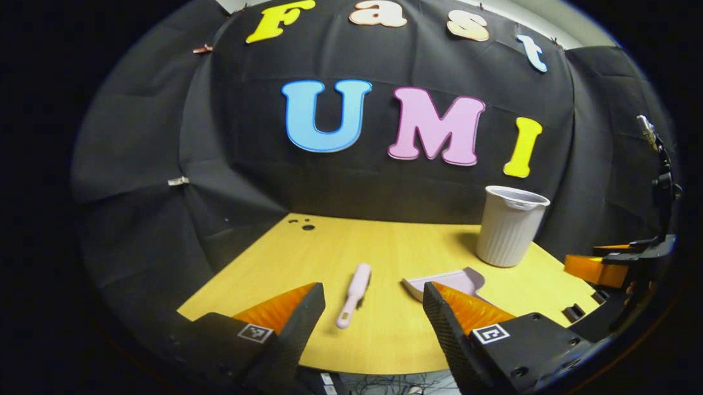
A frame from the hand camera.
> Let me know the depth of the surface at (416, 325). Tell me briefly.
Close to 35.8 cm.
> Which is further into the scene, the surface at (261, 317) or the surface at (345, 221)? Answer in a sentence.
That's the surface at (345, 221).
> Now find how far the surface at (428, 59) is from the surface at (261, 317). Tell me briefly.
About 90.7 cm.
